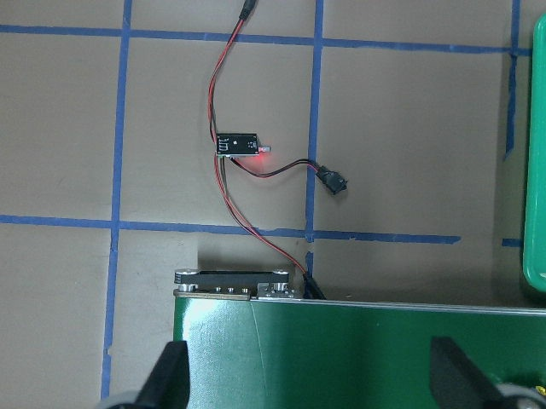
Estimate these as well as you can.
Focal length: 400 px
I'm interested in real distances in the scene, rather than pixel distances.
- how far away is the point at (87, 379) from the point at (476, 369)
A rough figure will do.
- It's about 50 centimetres.
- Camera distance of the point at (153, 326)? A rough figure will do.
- The depth is 49 centimetres.
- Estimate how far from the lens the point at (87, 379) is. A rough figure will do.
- Depth: 48 centimetres.
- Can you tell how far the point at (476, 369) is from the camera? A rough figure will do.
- 12 centimetres from the camera.
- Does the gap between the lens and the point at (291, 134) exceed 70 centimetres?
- No
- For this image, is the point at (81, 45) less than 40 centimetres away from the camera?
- No
